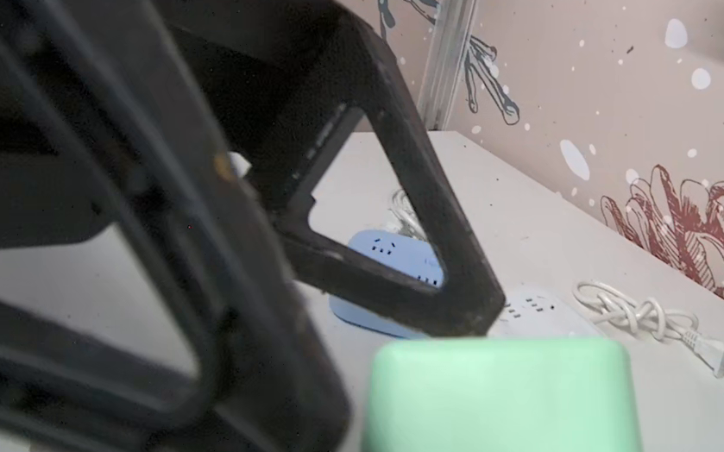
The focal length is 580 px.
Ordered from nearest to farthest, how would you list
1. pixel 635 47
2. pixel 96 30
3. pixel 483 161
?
1. pixel 96 30
2. pixel 635 47
3. pixel 483 161

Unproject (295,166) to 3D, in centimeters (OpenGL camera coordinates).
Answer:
(-1.5, 1.5, -15.6)

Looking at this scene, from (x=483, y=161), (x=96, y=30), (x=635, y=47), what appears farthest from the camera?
(x=483, y=161)

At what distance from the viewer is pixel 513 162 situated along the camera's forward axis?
845mm

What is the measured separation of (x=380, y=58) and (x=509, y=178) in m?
0.660

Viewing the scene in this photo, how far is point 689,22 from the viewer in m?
0.606

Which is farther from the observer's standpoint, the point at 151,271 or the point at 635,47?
the point at 635,47

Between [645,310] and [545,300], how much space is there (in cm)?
13.4

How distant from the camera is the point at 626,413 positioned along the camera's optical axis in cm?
7.8

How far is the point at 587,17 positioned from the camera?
717 millimetres

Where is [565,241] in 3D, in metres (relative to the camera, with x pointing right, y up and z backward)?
(0.234, -0.017, -0.633)

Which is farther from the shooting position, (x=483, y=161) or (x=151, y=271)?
(x=483, y=161)

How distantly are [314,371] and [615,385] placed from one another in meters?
0.045

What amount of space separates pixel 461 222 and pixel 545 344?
0.173ft

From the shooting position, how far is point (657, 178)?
657 millimetres

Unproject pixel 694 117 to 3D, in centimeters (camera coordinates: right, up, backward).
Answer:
(39.3, 12.0, -61.3)

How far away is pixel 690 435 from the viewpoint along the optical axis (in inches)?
15.43

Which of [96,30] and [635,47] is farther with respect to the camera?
[635,47]

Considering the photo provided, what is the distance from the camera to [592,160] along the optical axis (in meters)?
0.733

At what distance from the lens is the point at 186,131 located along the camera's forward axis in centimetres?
6.6

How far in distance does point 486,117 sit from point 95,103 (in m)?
0.859

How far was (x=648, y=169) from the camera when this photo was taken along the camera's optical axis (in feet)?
2.187

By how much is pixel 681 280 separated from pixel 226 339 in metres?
0.651
